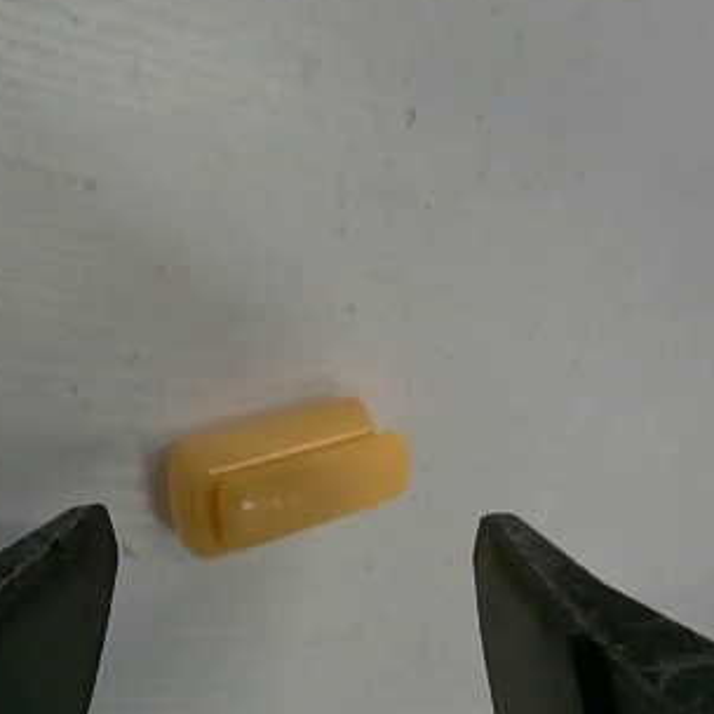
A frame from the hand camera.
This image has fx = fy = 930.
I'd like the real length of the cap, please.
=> I'd say 5.0 centimeters.
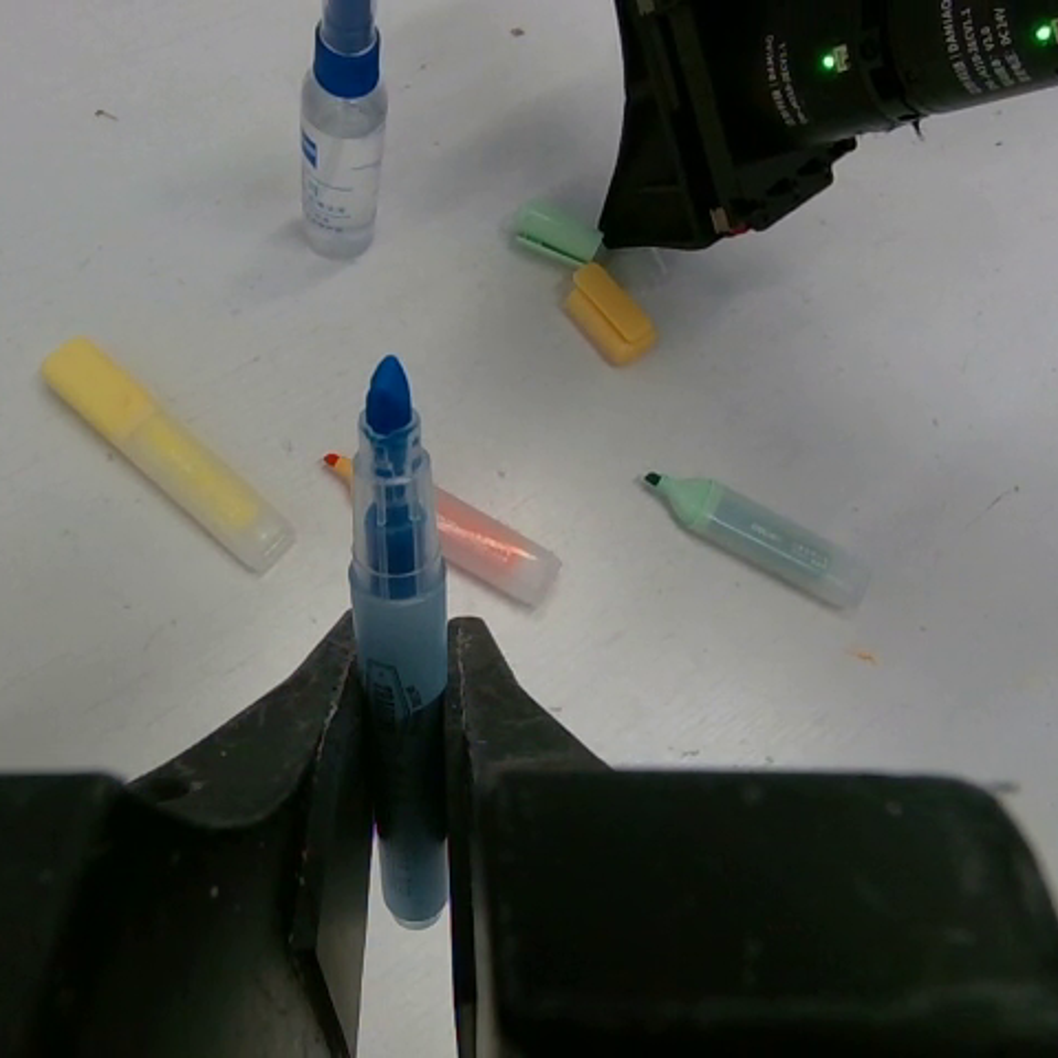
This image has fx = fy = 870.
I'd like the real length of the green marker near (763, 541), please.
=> I'd say 10.6 centimeters.
